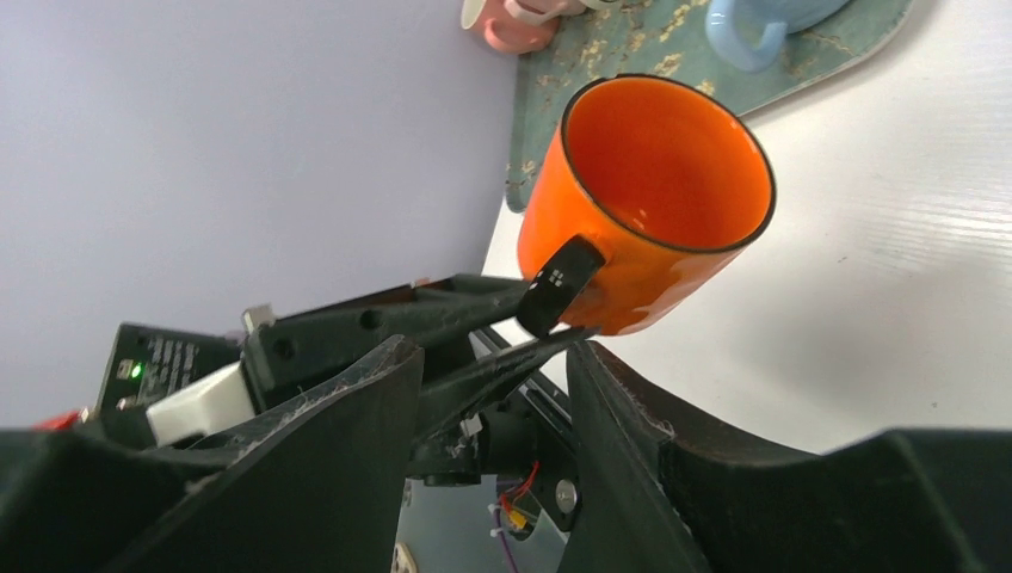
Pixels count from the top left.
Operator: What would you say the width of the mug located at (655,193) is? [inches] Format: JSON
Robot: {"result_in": 3.0}
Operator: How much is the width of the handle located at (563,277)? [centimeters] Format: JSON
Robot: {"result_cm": 1.5}
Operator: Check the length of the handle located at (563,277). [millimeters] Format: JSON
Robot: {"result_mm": 39}
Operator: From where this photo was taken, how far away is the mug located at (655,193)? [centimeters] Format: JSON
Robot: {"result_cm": 23.7}
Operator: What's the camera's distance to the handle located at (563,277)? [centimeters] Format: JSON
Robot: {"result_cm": 17.6}
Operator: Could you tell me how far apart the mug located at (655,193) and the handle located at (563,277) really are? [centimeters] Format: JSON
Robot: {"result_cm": 8.9}
